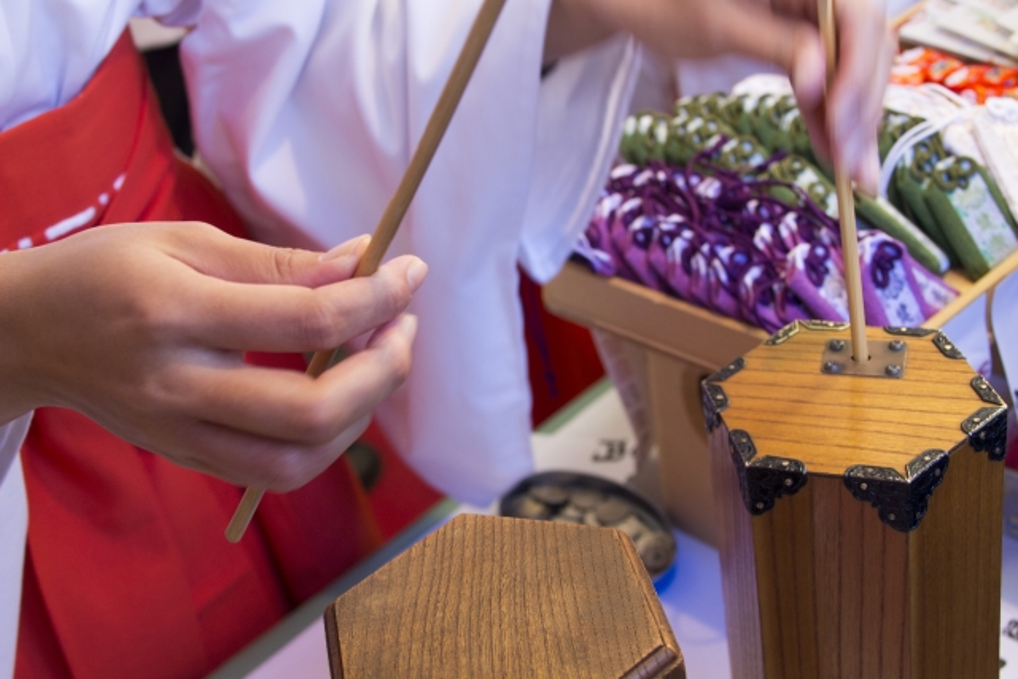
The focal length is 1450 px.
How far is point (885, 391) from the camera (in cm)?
58.6
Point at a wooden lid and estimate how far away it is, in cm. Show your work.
Location: (853, 417)
Endpoints: (707, 414), (1006, 417)
Size in pixels = √((1006 − 707)² + (417 − 414)²) = 299 px
True size ≈ 11.9 cm
Depth = focal length × true size / size in pixels = 1450 × 11.9 / 299 = 57.7 cm
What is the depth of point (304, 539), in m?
0.851
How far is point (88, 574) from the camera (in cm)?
74.0
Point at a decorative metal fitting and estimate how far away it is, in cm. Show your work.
Location: (899, 488)
Endpoints: (856, 498), (942, 479)
Size in pixels = √((942 − 856)² + (498 − 479)²) = 88 px
True size ≈ 3.3 cm
Depth = focal length × true size / size in pixels = 1450 × 3.3 / 88 = 54.4 cm
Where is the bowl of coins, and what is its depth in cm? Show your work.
Location: (595, 512)
Endpoints: (517, 484), (675, 544)
Size in pixels = √((675 − 517)² + (544 − 484)²) = 169 px
True size ≈ 9.8 cm
Depth = focal length × true size / size in pixels = 1450 × 9.8 / 169 = 84.1 cm
